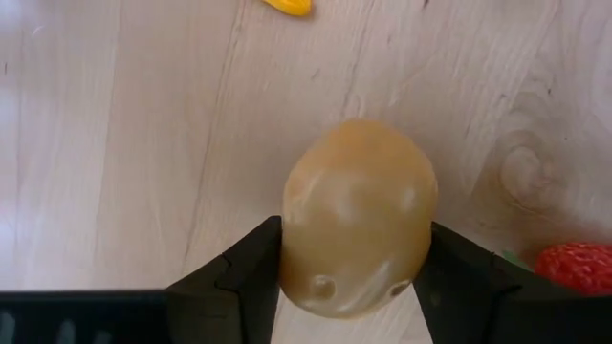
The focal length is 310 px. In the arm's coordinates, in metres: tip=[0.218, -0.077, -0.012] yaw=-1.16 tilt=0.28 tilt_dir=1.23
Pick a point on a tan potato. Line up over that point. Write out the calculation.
Tan potato: pixel (359, 219)
Where the gripper would land: (337, 228)
Offset right in the picture ≈ 0.010 m
Offset up in the picture ≈ 0.014 m
Picture right, in the arm's axes = (cos(yaw), sin(yaw)) = (cos(-1.16), sin(-1.16)) = (0.399, -0.917)
Picture up, in the arm's axes = (-sin(yaw), cos(yaw)) = (0.917, 0.399)
Move = offset right * picture right + offset up * picture up = 0.010 * (0.399, -0.917) + 0.014 * (0.917, 0.399) = (0.017, -0.004) m
Goal = tip + move = (0.218, -0.077) + (0.017, -0.004) = (0.235, -0.081) m
Distance to move = sqrt(0.017^2 + (-0.004)^2) = 0.017 m
Lined up before moving (within 0.02 m)? 0.017 < 0.02, so yes
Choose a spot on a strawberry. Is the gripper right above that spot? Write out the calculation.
Strawberry: pixel (579, 266)
Where the gripper would land: (337, 228)
Offset right in the picture ≈ 0.068 m
Offset up in the picture ≈ -0.002 m
Picture right, in the arm's axes = (cos(yaw), sin(yaw)) = (cos(-1.16), sin(-1.16)) = (0.399, -0.917)
Picture up, in the arm's axes = (-sin(yaw), cos(yaw)) = (0.917, 0.399)
Move = offset right * picture right + offset up * picture up = 0.068 * (0.399, -0.917) + (-0.002) * (0.917, 0.399) = (0.025, -0.063) m
Goal = tip + move = (0.218, -0.077) + (0.025, -0.063) = (0.243, -0.140) m
Distance to move = sqrt(0.025^2 + (-0.063)^2) = 0.068 m
Lined up (within 0.02 m)? 0.068 >= 0.02, so no
